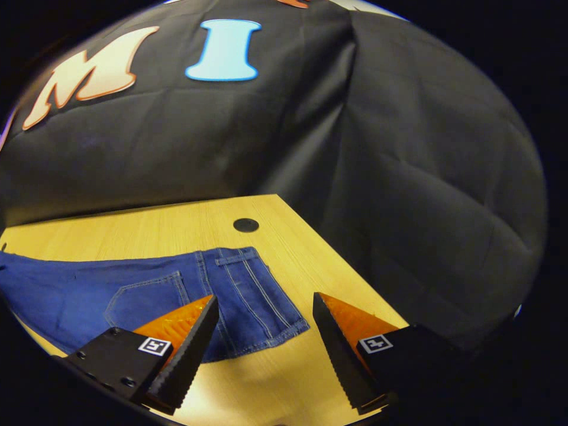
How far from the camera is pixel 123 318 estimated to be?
0.12 metres

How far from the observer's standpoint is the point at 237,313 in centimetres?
18.1

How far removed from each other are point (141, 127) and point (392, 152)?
0.66m

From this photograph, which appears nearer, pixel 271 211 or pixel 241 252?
pixel 241 252

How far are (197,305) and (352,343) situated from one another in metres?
0.11

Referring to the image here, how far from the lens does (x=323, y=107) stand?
1.612ft

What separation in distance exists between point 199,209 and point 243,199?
130 mm

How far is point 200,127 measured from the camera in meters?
0.34

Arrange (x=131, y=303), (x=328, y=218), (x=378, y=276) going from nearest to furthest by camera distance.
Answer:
(x=131, y=303)
(x=378, y=276)
(x=328, y=218)

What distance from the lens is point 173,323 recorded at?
0.08 meters

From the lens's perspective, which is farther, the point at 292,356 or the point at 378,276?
the point at 378,276

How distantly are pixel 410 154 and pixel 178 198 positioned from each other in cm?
65.3

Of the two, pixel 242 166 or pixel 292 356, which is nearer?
pixel 292 356

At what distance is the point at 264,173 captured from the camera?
0.50m

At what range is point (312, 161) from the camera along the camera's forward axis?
561mm

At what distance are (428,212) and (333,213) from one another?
35.5cm

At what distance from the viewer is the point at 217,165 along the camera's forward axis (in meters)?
0.41

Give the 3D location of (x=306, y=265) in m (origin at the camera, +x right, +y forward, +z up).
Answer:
(0.038, 0.305, -0.100)

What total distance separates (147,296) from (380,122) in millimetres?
721

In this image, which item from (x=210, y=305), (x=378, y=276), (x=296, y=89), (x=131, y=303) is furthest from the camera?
(x=378, y=276)

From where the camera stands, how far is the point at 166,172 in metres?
0.35

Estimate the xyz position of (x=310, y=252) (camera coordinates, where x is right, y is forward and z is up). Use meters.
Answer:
(0.049, 0.340, -0.081)

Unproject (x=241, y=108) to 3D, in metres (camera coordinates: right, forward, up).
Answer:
(-0.088, 0.358, 0.266)
